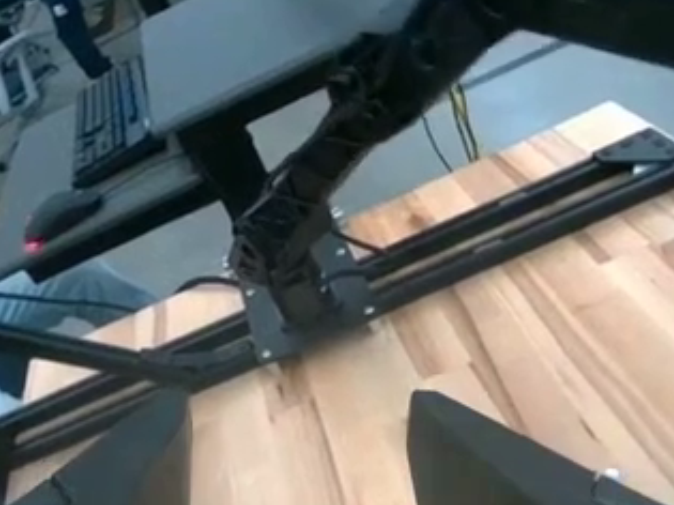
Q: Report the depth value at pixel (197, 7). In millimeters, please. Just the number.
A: 1265
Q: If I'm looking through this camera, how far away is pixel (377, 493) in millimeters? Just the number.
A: 526
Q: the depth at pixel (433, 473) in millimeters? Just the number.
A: 98
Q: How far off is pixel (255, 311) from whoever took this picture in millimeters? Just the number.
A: 704
